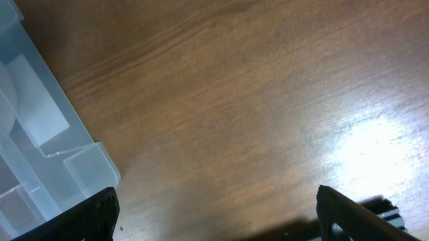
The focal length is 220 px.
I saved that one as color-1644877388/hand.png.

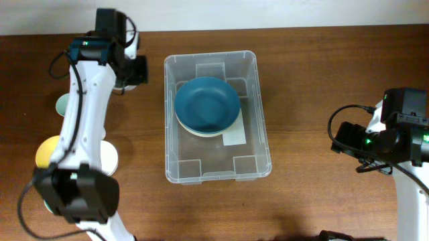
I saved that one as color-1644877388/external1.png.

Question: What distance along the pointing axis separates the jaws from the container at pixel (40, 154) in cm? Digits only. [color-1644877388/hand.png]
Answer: 21.6

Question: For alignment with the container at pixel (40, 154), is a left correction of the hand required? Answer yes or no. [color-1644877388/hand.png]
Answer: yes

